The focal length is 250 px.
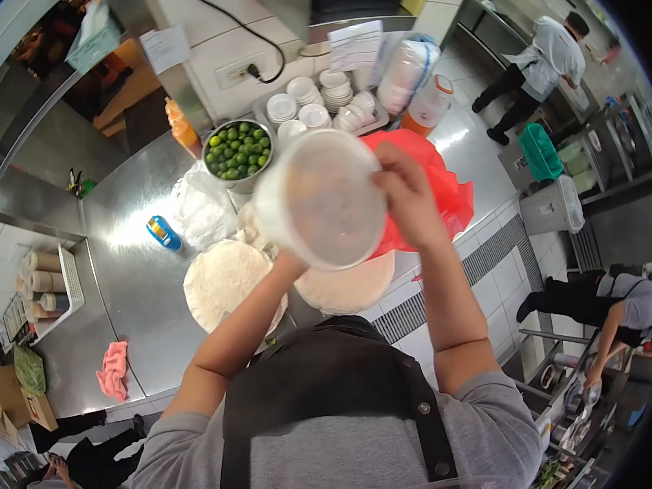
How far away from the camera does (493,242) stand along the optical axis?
170.8 centimetres

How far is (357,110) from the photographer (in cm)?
59.8

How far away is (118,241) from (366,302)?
759 millimetres

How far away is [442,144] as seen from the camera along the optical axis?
2390mm

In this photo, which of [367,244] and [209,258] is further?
[209,258]

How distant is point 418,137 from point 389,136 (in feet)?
0.31

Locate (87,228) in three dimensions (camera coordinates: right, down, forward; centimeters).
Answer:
(-82.5, -5.9, 57.3)

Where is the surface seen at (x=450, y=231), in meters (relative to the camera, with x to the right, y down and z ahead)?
(0.272, -0.028, 0.498)

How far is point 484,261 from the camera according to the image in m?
1.67

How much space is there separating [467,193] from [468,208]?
34 mm

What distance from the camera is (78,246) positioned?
56.5 centimetres

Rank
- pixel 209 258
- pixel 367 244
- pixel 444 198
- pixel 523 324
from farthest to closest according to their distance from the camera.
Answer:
pixel 523 324 > pixel 209 258 > pixel 444 198 > pixel 367 244

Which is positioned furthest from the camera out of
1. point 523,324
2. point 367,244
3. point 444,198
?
point 523,324

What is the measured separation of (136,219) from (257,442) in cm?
71.7

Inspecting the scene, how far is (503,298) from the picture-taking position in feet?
5.28

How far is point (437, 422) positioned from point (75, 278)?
100.4cm

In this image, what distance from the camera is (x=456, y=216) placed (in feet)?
1.62

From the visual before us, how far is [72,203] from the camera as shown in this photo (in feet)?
1.86

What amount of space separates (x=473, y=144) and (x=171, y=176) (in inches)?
99.95

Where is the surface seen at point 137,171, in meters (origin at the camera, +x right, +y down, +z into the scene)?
(-0.605, -0.243, 0.620)

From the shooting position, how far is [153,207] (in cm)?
60.8

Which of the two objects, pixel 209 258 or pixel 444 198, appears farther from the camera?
pixel 209 258

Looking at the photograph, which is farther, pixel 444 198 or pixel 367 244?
pixel 444 198
